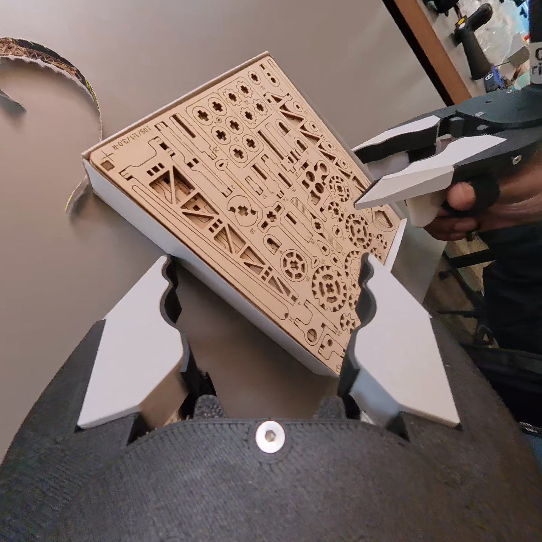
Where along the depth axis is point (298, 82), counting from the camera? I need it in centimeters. 25 cm
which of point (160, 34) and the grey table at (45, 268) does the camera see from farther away Point (160, 34)
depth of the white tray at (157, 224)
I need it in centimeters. 12 cm
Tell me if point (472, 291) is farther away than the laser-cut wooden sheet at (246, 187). Yes
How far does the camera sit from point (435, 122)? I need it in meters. 0.21 m
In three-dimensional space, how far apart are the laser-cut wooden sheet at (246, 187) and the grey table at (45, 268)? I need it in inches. 4 in
